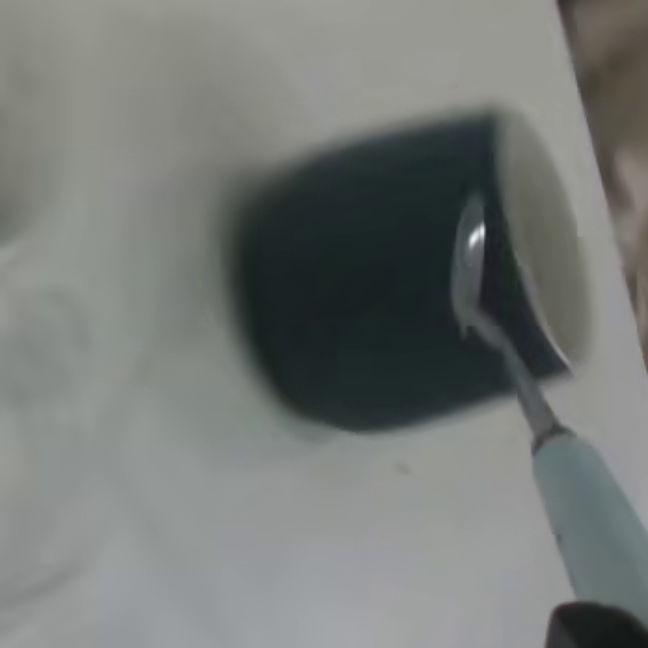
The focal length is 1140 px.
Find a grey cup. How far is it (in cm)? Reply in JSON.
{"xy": [369, 295], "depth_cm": 32.9}
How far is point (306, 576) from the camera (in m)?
0.358
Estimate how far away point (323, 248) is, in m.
0.333
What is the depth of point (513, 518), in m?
0.543
